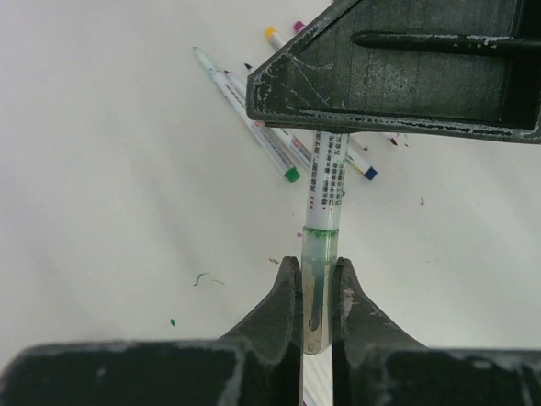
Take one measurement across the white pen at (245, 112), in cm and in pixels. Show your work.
Actual size ≈ 12.9 cm
Edge pixels: (196, 47), (296, 179)
Size in pixels = √((296 − 196)² + (179 − 47)²) = 166 px
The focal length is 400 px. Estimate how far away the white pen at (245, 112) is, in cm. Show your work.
Distance from the camera = focal length × actual size / size in pixels = 400 × 12.9 / 166 = 31.1 cm
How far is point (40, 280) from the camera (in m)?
0.224
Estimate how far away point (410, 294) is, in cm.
29.4
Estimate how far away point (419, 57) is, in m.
0.110
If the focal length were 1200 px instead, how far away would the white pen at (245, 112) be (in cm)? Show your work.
Distance from the camera = focal length × actual size / size in pixels = 1200 × 12.9 / 166 = 93.3 cm
